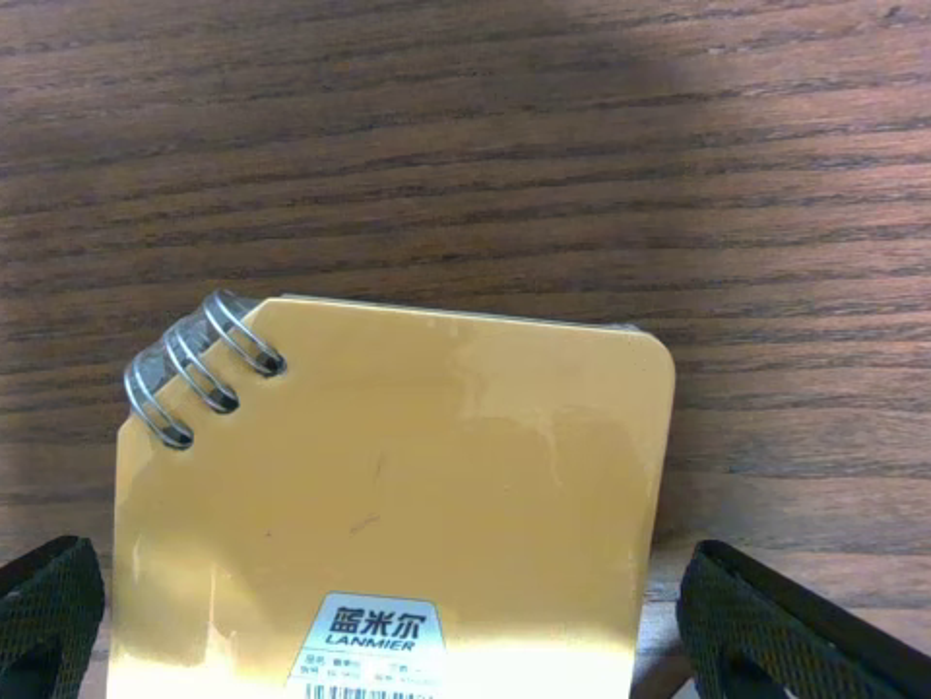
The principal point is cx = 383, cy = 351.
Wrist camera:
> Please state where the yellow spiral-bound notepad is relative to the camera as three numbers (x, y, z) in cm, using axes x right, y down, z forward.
(0.1, 1.5, 9.0)
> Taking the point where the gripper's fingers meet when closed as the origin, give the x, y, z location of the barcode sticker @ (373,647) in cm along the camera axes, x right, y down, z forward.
(-0.1, 1.1, -0.2)
